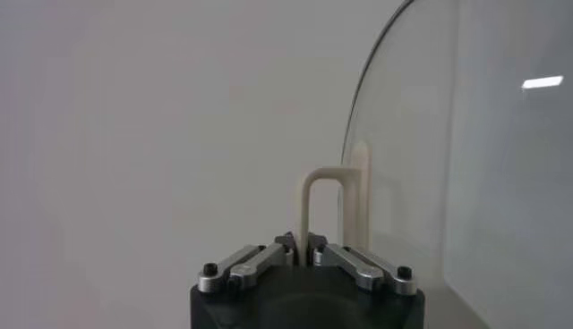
**Question:** Judging from the image, how far is the point at (193, 233) from the point at (23, 126)? (in cm) Answer in a sentence.
**Answer:** It comes to 42.0 centimetres.

**Question:** Depth estimate for the point at (149, 218), please. (in cm) Tell me briefly.
**Answer:** Roughly 61.0 centimetres from the viewpoint.

**Question:** How far back from the lens is the point at (23, 126)? (in cm) Tell me briefly.
**Answer:** About 60.7 centimetres from the camera.

**Question:** For this image, determine the depth of the point at (193, 233). (in cm) Answer in a sentence.
**Answer:** It's roughly 60.4 centimetres from the lens.

**Question:** For this image, is the point at (249, 132) less than 100 centimetres away from the camera? (Y/N)
**Answer:** Y

